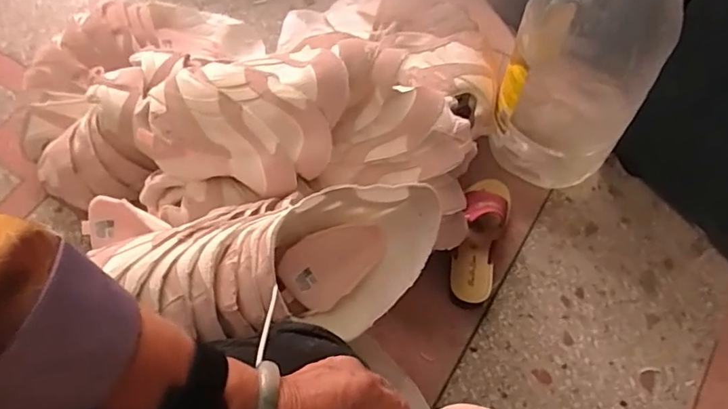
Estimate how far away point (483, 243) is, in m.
0.800
